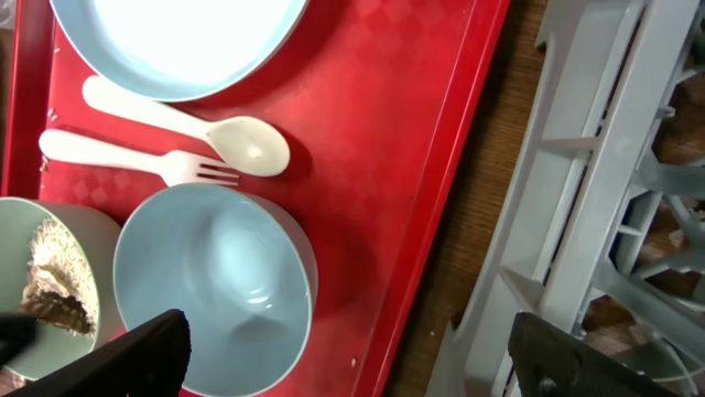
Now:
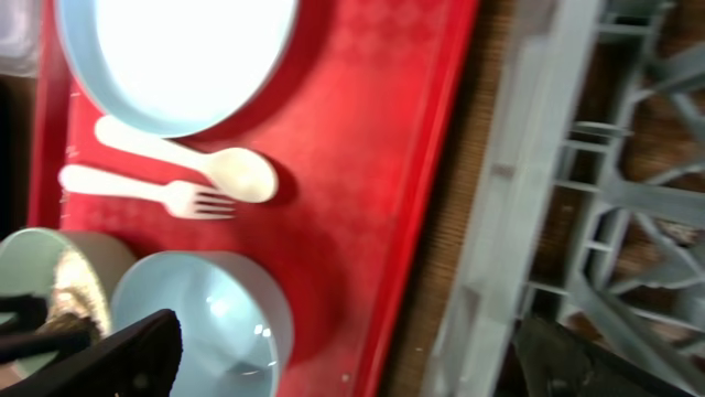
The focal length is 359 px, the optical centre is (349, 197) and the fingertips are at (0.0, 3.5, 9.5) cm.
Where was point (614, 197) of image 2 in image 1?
[648, 181]
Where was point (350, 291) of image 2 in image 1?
[366, 271]
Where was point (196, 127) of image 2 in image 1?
[199, 91]
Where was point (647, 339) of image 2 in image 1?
[689, 322]
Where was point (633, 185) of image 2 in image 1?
[672, 168]
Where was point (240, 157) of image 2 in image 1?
[248, 126]
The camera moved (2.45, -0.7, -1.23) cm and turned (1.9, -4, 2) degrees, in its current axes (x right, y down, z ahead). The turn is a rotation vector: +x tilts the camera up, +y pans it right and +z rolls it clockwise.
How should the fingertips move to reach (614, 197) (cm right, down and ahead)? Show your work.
In image 1: (648, 181)
Lens distortion: small
Without the rotation = (648, 181) rotated by (-1.9, 4, -2) degrees = (692, 181)
Parallax in x = 692 - 614 = 78 px
Pixels from centre = 692 - 349 = 343 px
Depth = (focal length · move right - pixels from centre · move ahead) / parallax = (359 · 2.45 - 343 · (-1.23)) / 78 = (879.55 - (-421.89)) / 78 = 1301.44 / 78 = 16.7 cm
Right of the camera ≈ 12.5 cm
Down from the camera ≈ 0.0 cm
Offset = (right, down, depth) - fingertips = (12.5, 0.0, 16.7) - (0.0, 3.5, 9.5) = (12.5, -3.5, 7.2) cm
Would the fingertips close on that exact spot? no
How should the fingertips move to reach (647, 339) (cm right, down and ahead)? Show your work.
In image 1: (689, 322)
Lens distortion: small
Without the rotation = (689, 322) rotated by (-1.9, 4, -2) degrees = (750, 332)
Parallax in x = 750 - 647 = 103 px
Pixels from centre = 750 - 349 = 401 px
Depth = (focal length · move right - pixels from centre · move ahead) / parallax = (359 · 2.45 - 401 · (-1.23)) / 103 = (879.55 - (-493.23)) / 103 = 1372.78 / 103 = 13.3 cm
Right of the camera ≈ 11.2 cm
Down from the camera ≈ 5.3 cm
Offset = (right, down, depth) - fingertips = (11.2, 5.3, 13.3) - (0.0, 3.5, 9.5) = (11.2, 1.8, 3.8) cm
Would the fingertips close on that exact spot? no
